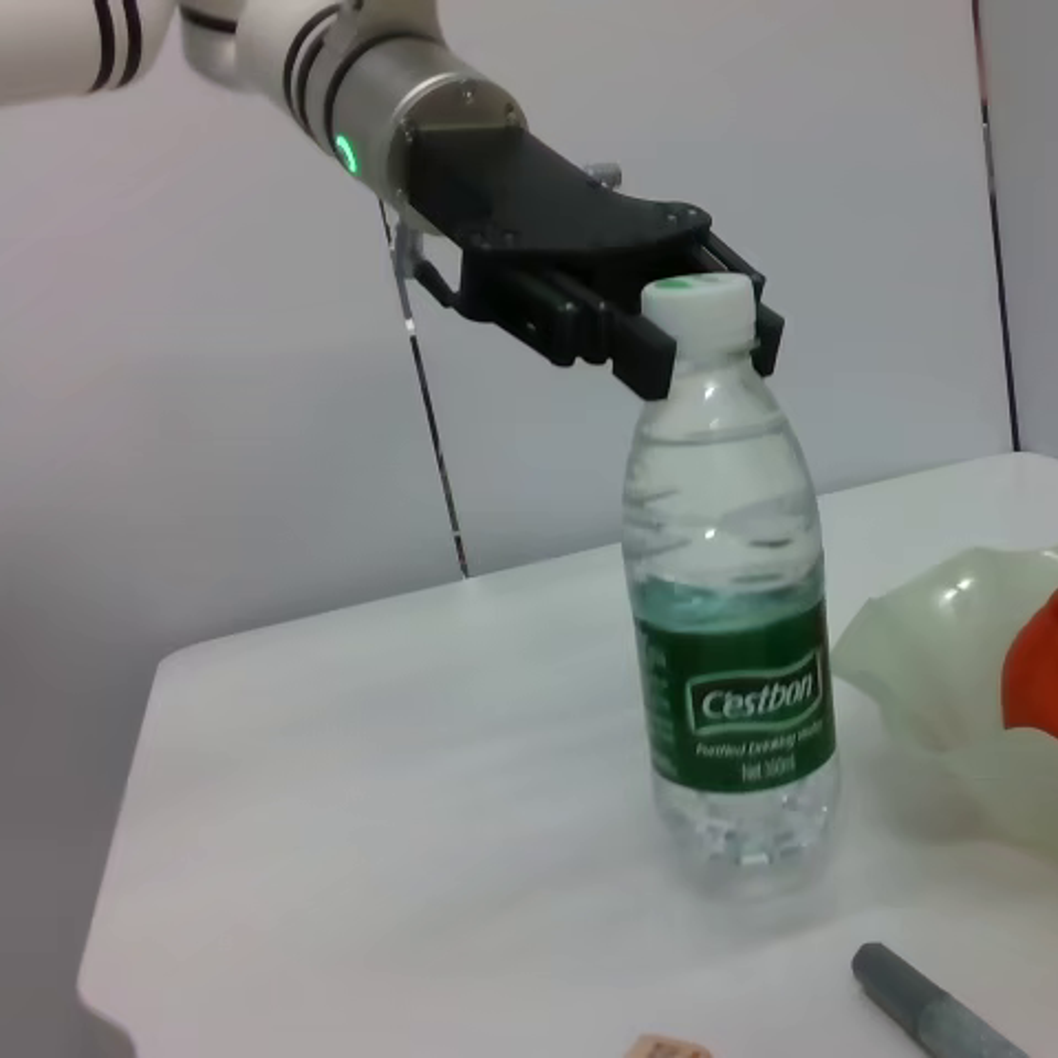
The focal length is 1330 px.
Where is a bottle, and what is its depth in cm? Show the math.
Location: (724, 552)
Edges: (631, 590), (822, 577)
Apparent span = √((822 - 631)² + (590 - 577)²) = 191 px
True span ≈ 5.8 cm
Depth = focal length × true span / apparent span = 1330 × 5.8 / 191 = 40.4 cm
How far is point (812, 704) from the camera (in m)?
0.41
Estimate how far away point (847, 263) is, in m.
0.90
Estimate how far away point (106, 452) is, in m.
0.80
